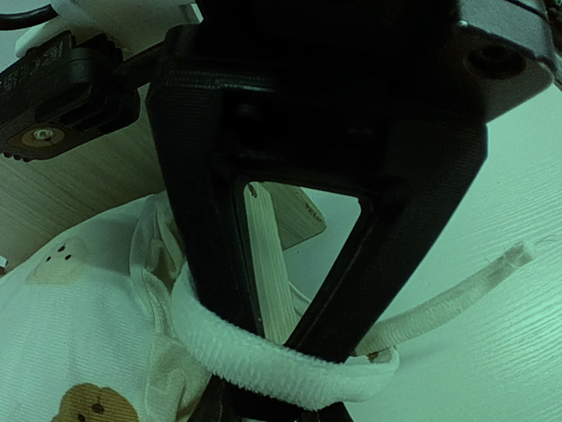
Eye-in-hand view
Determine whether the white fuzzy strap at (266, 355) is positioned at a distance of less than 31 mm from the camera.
no
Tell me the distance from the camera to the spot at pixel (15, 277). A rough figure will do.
125 mm
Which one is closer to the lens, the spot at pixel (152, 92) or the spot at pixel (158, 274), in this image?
the spot at pixel (152, 92)
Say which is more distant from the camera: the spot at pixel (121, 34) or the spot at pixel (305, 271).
the spot at pixel (305, 271)
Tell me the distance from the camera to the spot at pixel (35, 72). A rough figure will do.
62 mm
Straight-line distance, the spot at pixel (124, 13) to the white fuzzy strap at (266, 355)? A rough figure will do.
92 mm
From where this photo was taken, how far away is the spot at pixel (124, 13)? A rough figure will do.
66 mm
